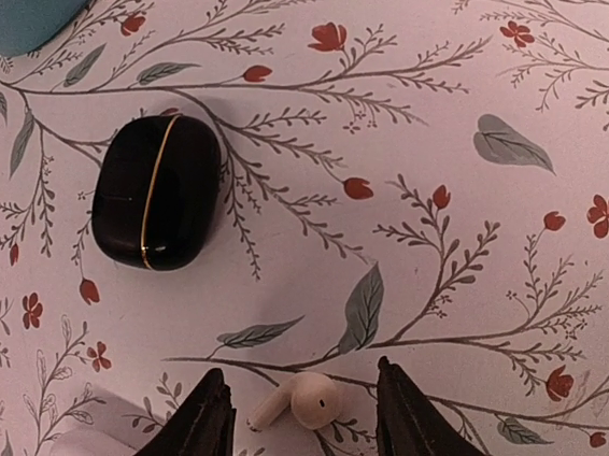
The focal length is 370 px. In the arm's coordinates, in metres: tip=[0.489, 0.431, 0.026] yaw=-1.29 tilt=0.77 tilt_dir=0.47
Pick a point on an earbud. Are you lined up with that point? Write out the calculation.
Earbud: at (312, 396)
Spot straight below the gripper: (309, 376)
Error right in the picture: about 0.000 m
Error up in the picture: about -0.006 m
Picture right, in the arm's axes = (cos(yaw), sin(yaw)) = (cos(-1.29), sin(-1.29)) = (0.277, -0.961)
Picture up, in the arm's axes = (-sin(yaw), cos(yaw)) = (0.961, 0.277)
Move = error right * picture right + error up * picture up = 0.000 * (0.277, -0.961) + (-0.006) * (0.961, 0.277) = (-0.006, -0.002) m
Goal = tip + move = (0.489, 0.431) + (-0.006, -0.002) = (0.483, 0.429) m
Length of the move = sqrt((-0.006)^2 + (-0.002)^2) = 0.006 m
Lined up (within 0.02 m)? 0.006 < 0.02, so yes
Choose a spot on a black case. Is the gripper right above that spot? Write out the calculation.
Black case: at (159, 179)
Spot straight below the gripper: (309, 376)
Error right in the picture: about -0.041 m
Error up in the picture: about 0.060 m
Picture right, in the arm's axes = (cos(yaw), sin(yaw)) = (cos(-1.29), sin(-1.29)) = (0.277, -0.961)
Picture up, in the arm's axes = (-sin(yaw), cos(yaw)) = (0.961, 0.277)
Move = error right * picture right + error up * picture up = -0.041 * (0.277, -0.961) + 0.060 * (0.961, 0.277) = (0.046, 0.056) m
Goal = tip + move = (0.489, 0.431) + (0.046, 0.056) = (0.535, 0.487) m
Length of the move = sqrt(0.046^2 + 0.056^2) = 0.072 m
Lined up (within 0.02 m)? 0.072 >= 0.02, so no
